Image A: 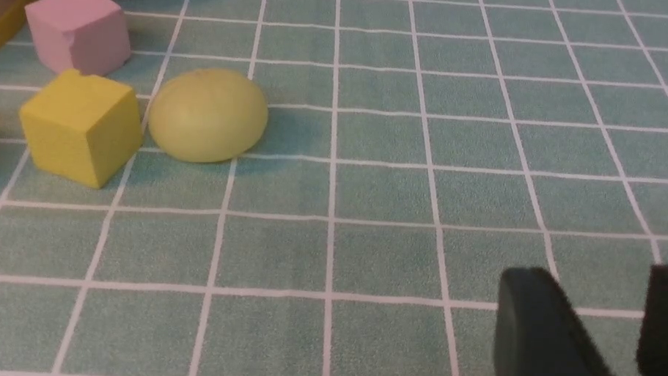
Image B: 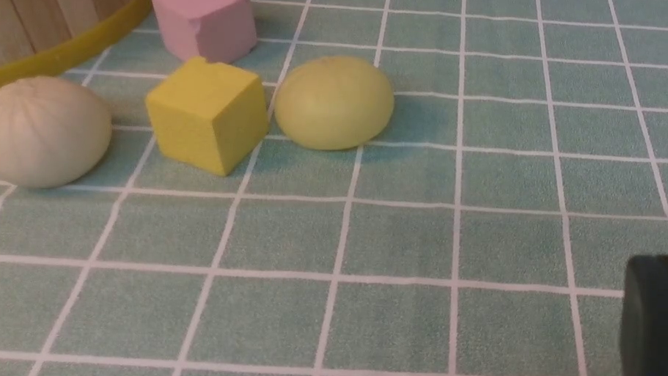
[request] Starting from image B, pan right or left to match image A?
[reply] right
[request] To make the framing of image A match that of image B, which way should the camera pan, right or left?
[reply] left
